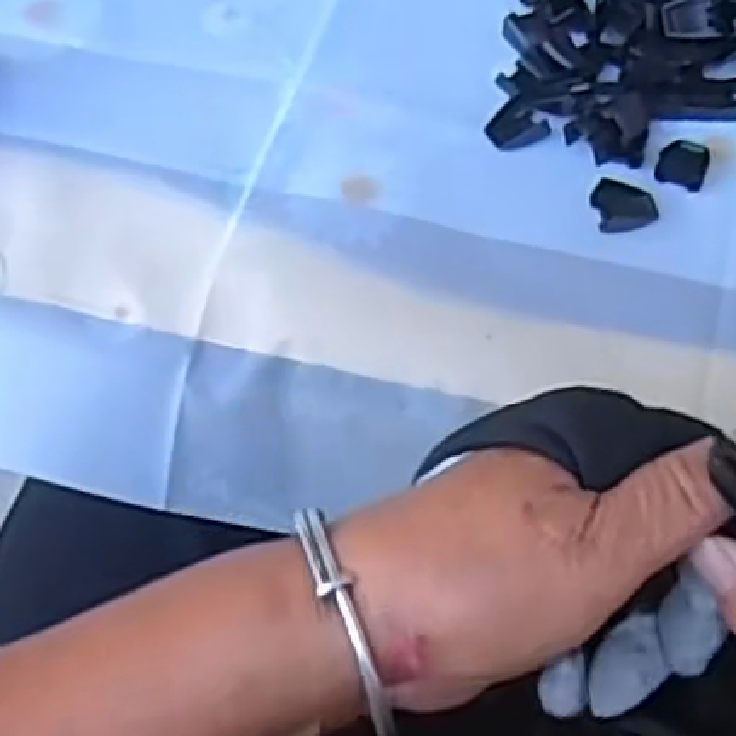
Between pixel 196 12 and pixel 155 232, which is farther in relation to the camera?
pixel 196 12

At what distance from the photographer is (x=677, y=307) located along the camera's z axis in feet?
1.301

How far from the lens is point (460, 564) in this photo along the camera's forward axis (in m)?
0.265

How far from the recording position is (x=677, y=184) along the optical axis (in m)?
0.417

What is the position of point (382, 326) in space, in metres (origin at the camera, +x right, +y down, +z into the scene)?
(0.005, -0.015, 0.405)

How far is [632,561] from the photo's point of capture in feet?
0.871

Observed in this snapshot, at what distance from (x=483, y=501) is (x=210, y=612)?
6.9 cm

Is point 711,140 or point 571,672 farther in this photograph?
point 711,140

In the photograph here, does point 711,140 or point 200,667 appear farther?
point 711,140

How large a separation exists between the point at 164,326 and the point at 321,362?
0.193 ft

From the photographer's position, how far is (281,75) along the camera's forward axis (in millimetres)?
457

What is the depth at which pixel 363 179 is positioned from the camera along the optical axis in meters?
0.428

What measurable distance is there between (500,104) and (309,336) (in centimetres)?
12.3

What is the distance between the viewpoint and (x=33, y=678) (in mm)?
275

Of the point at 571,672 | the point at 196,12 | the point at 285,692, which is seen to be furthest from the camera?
the point at 196,12

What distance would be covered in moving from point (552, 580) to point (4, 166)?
0.297m

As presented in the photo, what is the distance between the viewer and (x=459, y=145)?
434 millimetres

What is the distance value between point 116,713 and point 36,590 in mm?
198

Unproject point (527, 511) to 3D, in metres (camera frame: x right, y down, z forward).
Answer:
(0.037, 0.034, 0.266)

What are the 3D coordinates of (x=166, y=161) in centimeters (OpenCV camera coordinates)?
(-7.9, -8.1, 44.5)

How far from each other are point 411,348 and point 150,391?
0.095 m

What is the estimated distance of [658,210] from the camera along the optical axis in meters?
0.414

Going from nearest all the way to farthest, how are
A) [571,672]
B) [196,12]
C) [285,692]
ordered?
[285,692], [571,672], [196,12]
